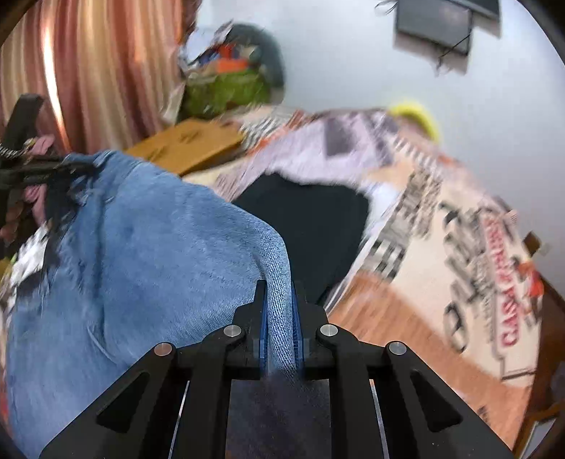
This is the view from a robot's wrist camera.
[request] If you measured from the camera, would the spot at pixel (x=464, y=259) or the spot at pixel (x=444, y=147) be closer?
[reply] The spot at pixel (x=464, y=259)
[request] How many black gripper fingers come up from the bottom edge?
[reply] Two.
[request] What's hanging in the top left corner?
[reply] It's a striped curtain in beige and reddish-brown tones.
[request] i need the depth for the spot at pixel (x=383, y=313)
[reply] 19.3 cm
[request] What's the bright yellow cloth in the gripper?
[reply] The cloth there is blue, not yellow.
